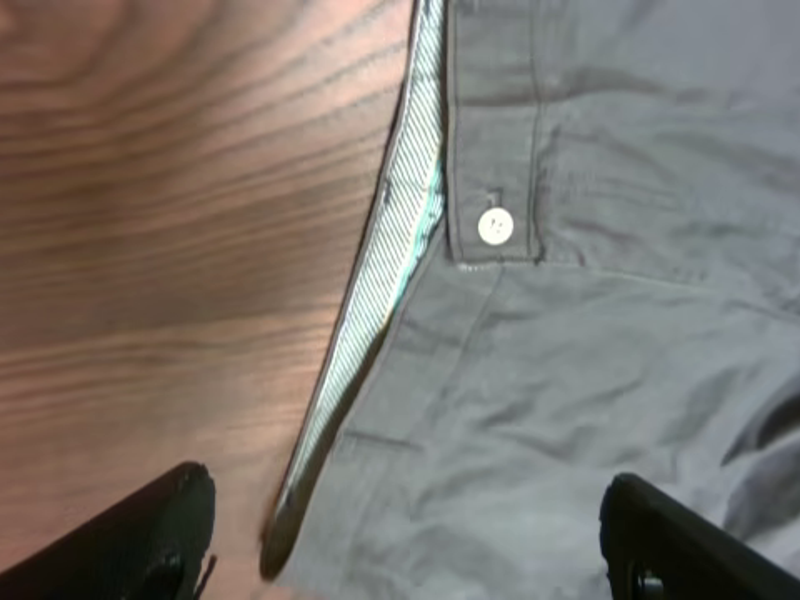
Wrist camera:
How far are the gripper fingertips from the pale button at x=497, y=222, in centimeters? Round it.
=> 17 centimeters
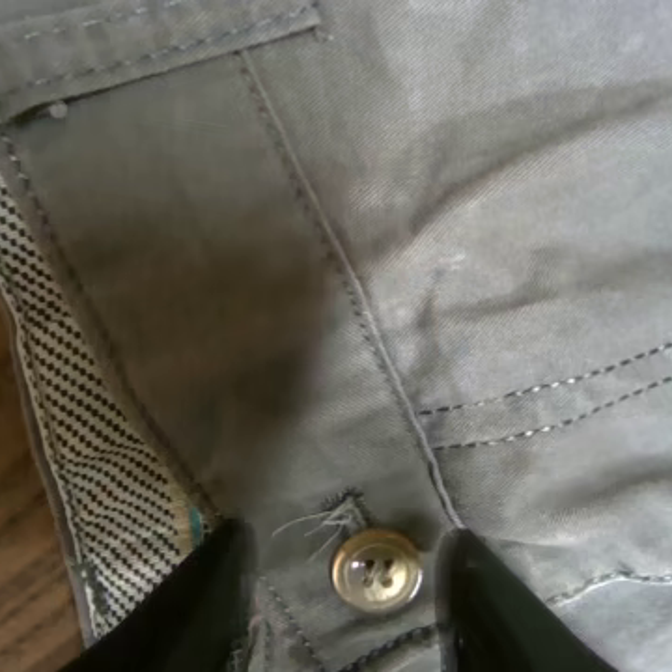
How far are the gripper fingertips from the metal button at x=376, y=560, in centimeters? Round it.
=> 2 centimeters
